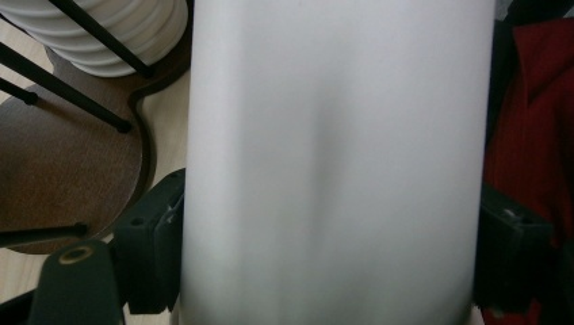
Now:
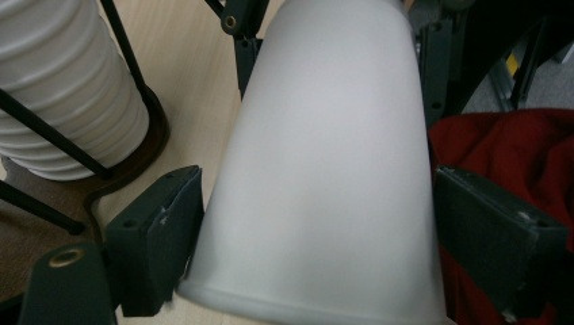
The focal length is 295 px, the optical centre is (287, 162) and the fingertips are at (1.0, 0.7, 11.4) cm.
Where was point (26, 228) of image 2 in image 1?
[79, 123]
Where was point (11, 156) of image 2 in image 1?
[51, 46]
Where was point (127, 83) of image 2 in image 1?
out of view
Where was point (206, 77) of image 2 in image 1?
out of view
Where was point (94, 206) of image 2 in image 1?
[138, 106]
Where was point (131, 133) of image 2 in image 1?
[172, 23]
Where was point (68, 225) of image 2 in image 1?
[116, 123]
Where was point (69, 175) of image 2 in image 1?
[111, 71]
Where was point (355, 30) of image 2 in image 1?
out of view
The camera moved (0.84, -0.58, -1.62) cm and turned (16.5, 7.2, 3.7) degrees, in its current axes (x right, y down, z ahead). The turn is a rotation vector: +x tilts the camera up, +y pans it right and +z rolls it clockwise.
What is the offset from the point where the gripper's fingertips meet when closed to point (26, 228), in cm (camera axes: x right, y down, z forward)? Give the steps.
In image 1: (79, 123)
Lens distortion: small
Without the rotation = (79, 123) rotated by (-16.5, -7.2, -3.7) degrees = (15, 226)
Shift in x = 15 − 26 = -11 px
Pixels from centre = 15 − 287 = -272 px
Depth = (focal length × move right − pixels from centre × move ahead) / shift = (295 × 0.84 − (-272) × (-1.62)) / (-11) = (247.8 − 440.64) / (-11) = -192.84 / (-11) = 17.5 cm
Right of the camera ≈ -15.7 cm
Down from the camera ≈ 3.9 cm
From the fingertips = (right, down, depth) − fingertips = (-15.7, 3.9, 17.5) − (1.0, 0.7, 11.4) = (-16.7, 3.2, 6.1) cm
Between the fingers? no
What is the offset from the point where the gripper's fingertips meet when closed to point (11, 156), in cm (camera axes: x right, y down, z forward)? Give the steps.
In image 1: (51, 46)
Lens distortion: small
Without the rotation = (51, 46) rotated by (-16.5, -7.2, -3.7) degrees = (-3, 146)
Shift in x = -3 − 11 = -14 px
Pixels from centre = -3 − 287 = -290 px
Depth = (focal length × move right − pixels from centre × move ahead) / shift = (295 × 0.84 − (-290) × (-1.62)) / (-14) = (247.8 − 469.8) / (-14) = -222 / (-14) = 15.9 cm
Right of the camera = (x − centre x) × depth / focal length = (11 − 287) × 15.9 / 295 = -14.9 cm
Down from the camera = (y − centre y) × depth / focal length = (156 − 162) × 15.9 / 295 = -0.3 cm
From the fingertips = (right, down, depth) − fingertips = (-14.9, -0.3, 15.9) − (1.0, 0.7, 11.4) = (-15.9, -1.0, 4.5) cm
Between the fingers? no
